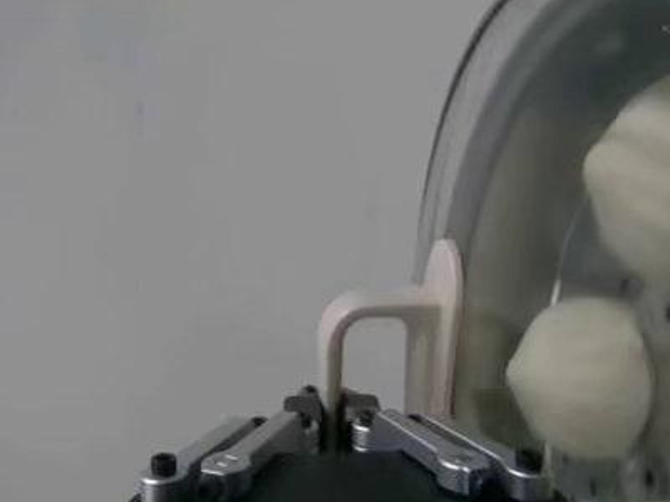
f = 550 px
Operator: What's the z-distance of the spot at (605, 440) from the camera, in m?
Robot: ~0.253 m
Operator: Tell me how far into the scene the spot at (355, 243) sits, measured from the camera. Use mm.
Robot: ~518 mm
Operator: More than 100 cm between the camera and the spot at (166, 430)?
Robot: no
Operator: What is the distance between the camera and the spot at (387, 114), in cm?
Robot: ~51.0 cm
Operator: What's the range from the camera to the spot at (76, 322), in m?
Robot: ~0.502 m
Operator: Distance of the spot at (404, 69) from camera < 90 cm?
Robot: yes
